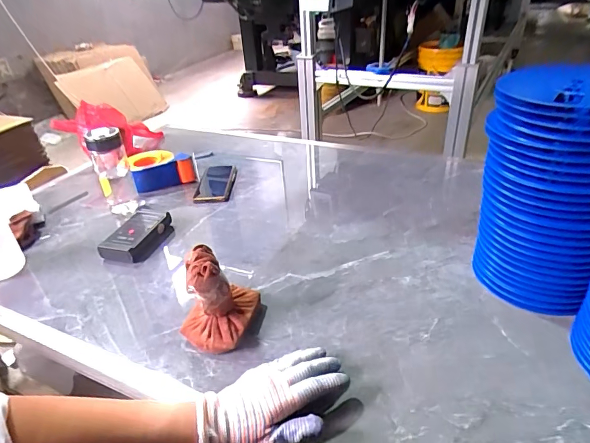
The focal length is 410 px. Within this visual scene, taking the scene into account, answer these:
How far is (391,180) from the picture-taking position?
90.2cm

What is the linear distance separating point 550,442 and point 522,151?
1.041 ft

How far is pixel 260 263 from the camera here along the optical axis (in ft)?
2.21

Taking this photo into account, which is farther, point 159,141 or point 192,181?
point 159,141

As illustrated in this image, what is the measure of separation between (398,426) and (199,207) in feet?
1.91

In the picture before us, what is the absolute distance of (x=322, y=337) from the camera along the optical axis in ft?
1.80

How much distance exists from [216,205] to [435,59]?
1.84 m

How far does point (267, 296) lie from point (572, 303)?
41.8 cm

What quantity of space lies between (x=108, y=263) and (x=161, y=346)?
0.23 metres

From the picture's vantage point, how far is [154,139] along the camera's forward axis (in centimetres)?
116.1

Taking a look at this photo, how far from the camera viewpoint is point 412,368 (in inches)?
19.62

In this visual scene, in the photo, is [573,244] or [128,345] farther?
[128,345]

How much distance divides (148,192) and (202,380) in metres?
0.52

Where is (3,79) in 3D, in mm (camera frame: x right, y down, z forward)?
(-1549, -754, 2168)

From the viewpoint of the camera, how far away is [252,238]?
0.75 metres

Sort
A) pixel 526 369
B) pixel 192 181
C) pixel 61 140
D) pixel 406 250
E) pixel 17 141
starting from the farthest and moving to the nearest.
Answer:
pixel 61 140 → pixel 17 141 → pixel 192 181 → pixel 406 250 → pixel 526 369

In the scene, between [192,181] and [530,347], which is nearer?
[530,347]

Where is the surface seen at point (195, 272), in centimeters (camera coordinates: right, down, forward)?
(-12.5, 6.4, 51.1)

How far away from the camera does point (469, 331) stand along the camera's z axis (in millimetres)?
540

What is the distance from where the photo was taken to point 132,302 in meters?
0.62

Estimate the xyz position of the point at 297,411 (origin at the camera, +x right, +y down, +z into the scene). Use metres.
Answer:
(0.003, 0.200, 0.428)

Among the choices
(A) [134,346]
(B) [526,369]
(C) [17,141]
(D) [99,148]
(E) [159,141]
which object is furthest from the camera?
(C) [17,141]

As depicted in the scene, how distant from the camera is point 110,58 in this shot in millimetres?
2346
